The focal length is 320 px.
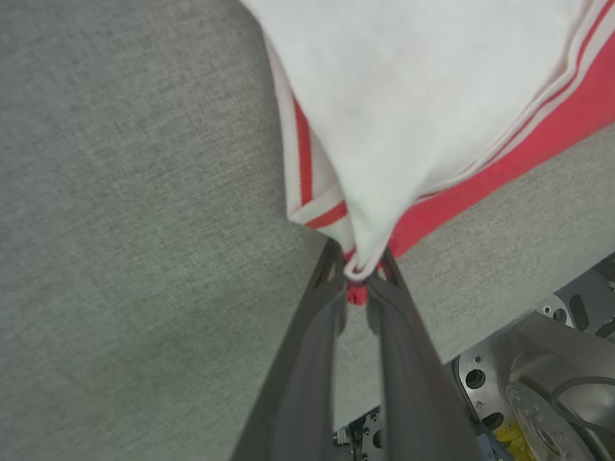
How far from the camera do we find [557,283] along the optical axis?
0.463 feet

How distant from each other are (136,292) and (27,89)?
64mm

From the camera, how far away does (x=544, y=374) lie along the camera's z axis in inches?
10.84

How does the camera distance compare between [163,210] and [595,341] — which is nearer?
[163,210]

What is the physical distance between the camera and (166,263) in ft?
0.34

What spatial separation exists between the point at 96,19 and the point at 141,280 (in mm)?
75

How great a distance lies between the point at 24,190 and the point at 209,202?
0.05 meters

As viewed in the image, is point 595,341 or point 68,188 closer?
point 68,188

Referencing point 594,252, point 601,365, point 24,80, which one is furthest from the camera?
point 601,365

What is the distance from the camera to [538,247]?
13.0 cm

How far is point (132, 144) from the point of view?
0.310 feet

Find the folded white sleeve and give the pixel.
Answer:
[423,95]

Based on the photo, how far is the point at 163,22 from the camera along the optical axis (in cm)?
8.9

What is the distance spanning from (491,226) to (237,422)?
12.7 centimetres

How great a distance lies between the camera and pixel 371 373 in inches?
5.19

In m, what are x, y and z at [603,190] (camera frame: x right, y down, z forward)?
(0.140, -0.019, 0.129)

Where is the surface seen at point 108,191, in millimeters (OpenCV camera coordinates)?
(-58, -12, 96)

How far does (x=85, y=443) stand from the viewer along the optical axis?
0.374ft
